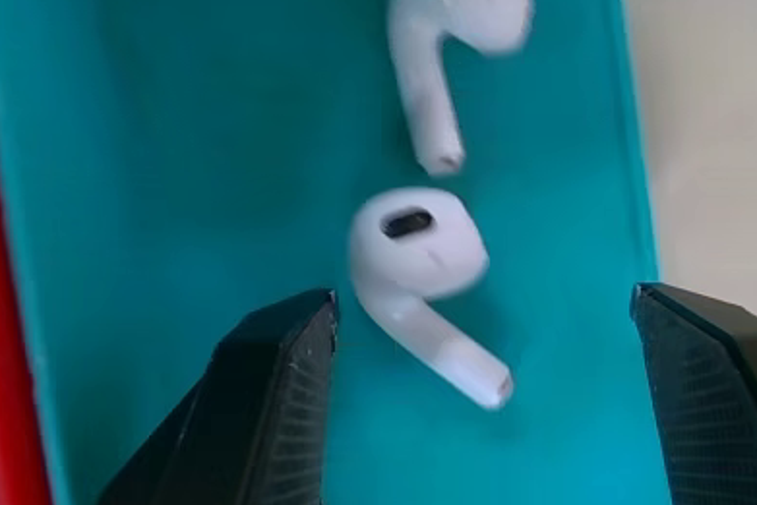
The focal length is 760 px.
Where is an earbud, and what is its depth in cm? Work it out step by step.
Location: (417, 248)
Opposite edges: (404, 190), (440, 374)
Size in pixels = sqrt((440 - 404)^2 + (374 - 190)^2) = 187 px
True size: about 2.8 cm
Distance from the camera = focal length * true size / size in pixels = 760 * 2.8 / 187 = 11.4 cm
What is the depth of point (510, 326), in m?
0.13
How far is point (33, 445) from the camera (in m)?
0.09
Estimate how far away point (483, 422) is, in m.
0.12
